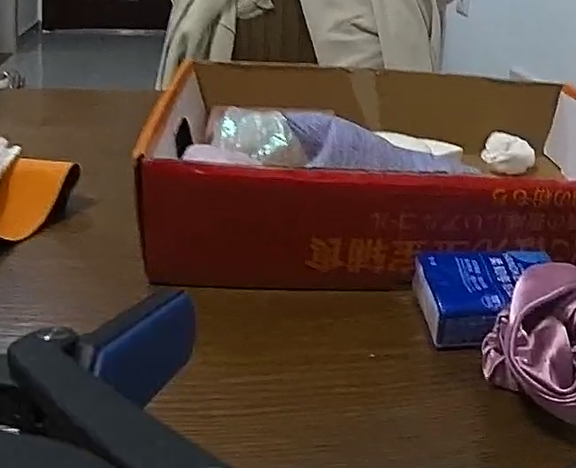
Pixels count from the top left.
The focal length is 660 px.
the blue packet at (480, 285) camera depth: 32 cm
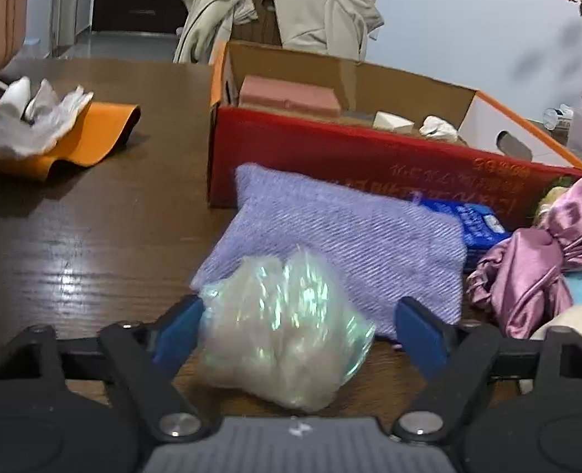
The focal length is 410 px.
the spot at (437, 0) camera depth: 129 cm
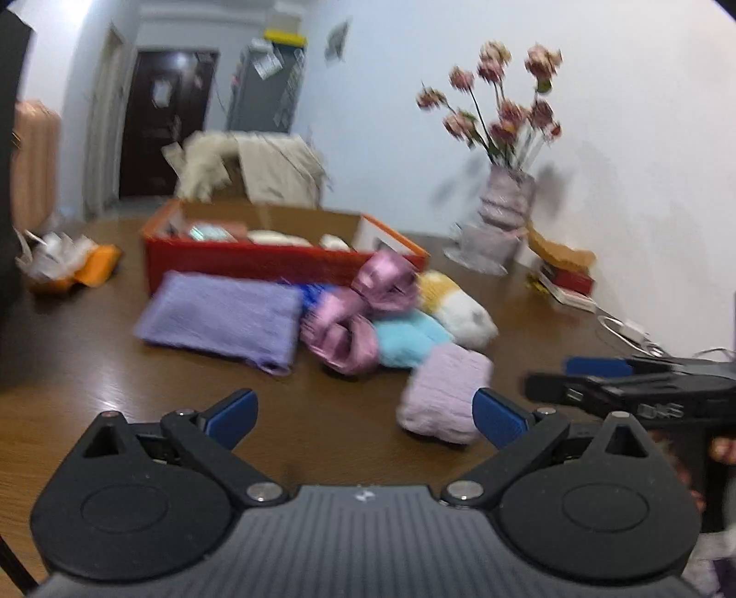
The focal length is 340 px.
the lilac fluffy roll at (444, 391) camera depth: 23 cm
